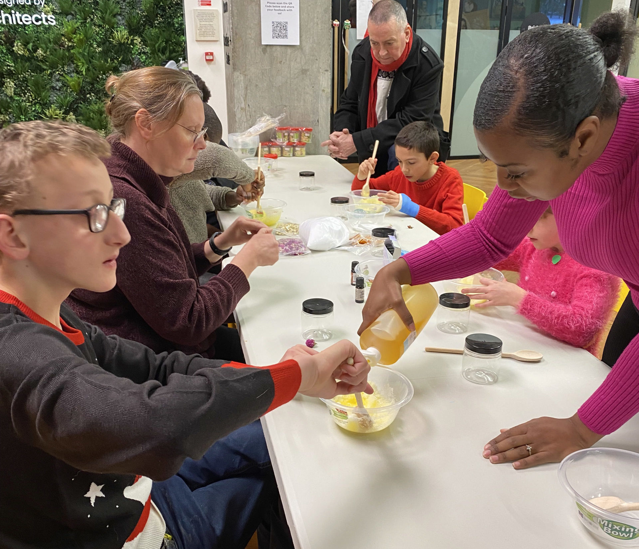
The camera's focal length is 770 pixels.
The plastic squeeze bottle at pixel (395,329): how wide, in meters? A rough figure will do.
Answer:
About 0.08 m.
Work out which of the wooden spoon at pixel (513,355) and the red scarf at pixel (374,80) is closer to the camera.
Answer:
The wooden spoon is closer to the camera.
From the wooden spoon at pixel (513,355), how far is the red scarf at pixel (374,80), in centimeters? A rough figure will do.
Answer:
They're about 205 cm apart.
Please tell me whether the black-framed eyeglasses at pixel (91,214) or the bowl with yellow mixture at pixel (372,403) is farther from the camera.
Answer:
Looks like the bowl with yellow mixture.
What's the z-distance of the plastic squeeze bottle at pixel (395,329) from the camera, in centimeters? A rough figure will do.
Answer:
140 cm, roughly.
